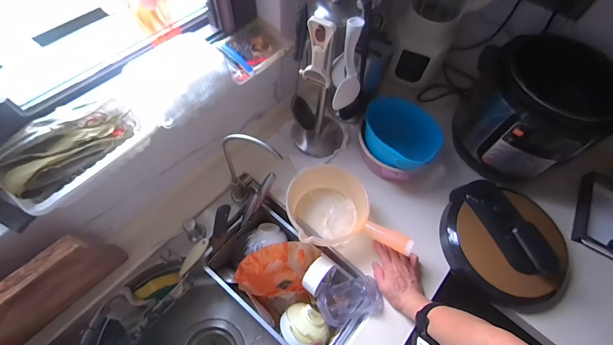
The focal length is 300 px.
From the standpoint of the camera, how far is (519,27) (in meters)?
0.86

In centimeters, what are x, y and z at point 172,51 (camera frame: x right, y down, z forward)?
(-24.8, -22.5, 56.3)

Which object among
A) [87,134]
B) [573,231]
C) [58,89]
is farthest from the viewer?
[573,231]

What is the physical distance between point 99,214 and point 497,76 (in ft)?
2.98

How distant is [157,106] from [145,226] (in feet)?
1.05

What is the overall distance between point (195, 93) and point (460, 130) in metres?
0.69

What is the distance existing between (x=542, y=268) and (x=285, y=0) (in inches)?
30.33

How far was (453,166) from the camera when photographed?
2.830ft

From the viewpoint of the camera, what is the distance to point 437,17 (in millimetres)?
852

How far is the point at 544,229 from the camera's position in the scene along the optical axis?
71.8 cm

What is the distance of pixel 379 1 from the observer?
0.67 m

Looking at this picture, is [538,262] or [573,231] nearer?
[538,262]

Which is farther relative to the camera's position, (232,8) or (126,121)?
(232,8)

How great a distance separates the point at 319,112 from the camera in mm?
794

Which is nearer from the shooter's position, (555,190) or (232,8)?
(232,8)

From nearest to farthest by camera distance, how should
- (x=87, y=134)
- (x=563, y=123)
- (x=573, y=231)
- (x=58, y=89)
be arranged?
(x=87, y=134) → (x=58, y=89) → (x=563, y=123) → (x=573, y=231)

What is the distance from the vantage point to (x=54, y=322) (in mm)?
607

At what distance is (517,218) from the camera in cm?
70.4

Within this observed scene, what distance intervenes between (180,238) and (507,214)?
0.77 m

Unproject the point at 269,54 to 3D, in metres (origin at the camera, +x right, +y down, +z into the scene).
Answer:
(-0.084, -0.268, 0.688)

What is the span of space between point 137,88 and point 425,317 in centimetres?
67.2

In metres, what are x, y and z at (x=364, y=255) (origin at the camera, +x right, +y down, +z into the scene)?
(0.137, 0.193, 0.710)

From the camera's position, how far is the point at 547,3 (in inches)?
33.54
